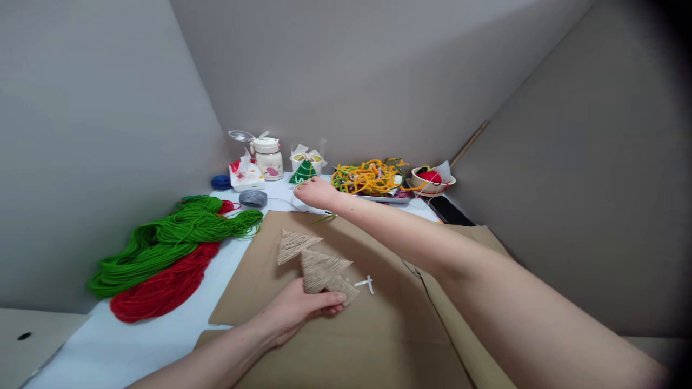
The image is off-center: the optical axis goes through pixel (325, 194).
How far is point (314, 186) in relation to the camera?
37.6cm

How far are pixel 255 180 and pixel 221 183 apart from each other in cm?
9.7

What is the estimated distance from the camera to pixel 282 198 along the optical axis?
1.693ft

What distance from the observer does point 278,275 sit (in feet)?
1.032

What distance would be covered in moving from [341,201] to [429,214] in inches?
14.12

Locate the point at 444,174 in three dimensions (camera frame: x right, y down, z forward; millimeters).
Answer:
(395, -89, 557)

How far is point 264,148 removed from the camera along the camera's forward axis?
503 millimetres

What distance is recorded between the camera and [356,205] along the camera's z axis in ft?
0.954

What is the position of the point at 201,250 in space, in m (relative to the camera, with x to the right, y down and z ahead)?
(-0.237, 0.141, 0.319)

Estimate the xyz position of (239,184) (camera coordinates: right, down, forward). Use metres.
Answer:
(-0.259, -0.040, 0.509)

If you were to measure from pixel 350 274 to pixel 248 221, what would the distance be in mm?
274

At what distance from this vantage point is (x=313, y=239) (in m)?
0.308

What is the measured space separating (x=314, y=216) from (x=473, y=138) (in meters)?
0.584

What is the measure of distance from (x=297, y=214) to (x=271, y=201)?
0.108 meters

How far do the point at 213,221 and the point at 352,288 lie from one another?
304mm

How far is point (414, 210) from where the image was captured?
0.528 meters

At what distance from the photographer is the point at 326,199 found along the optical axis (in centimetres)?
33.1

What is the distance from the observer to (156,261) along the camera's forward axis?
267 millimetres
